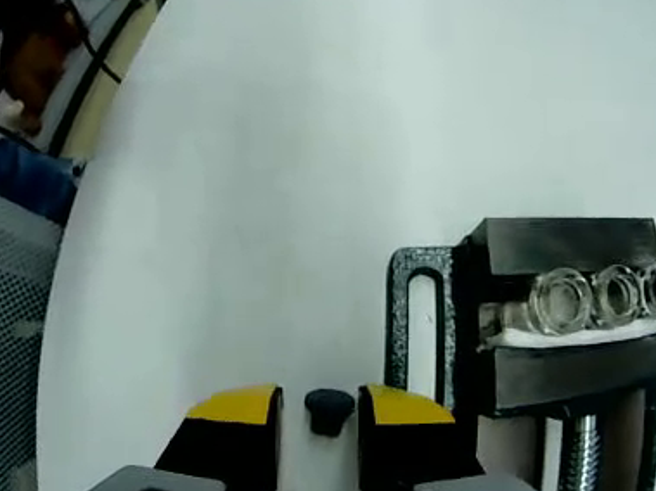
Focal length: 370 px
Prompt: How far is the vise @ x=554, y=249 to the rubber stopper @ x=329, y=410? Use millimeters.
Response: 95

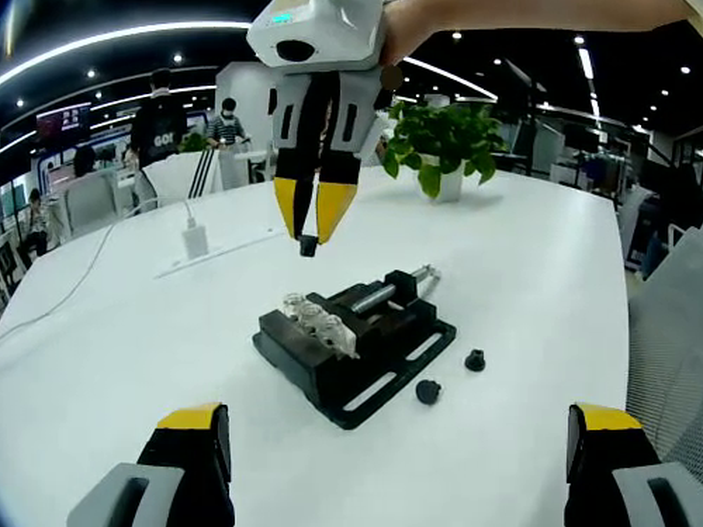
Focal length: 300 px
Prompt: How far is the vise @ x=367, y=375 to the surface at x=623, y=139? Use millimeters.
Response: 6378

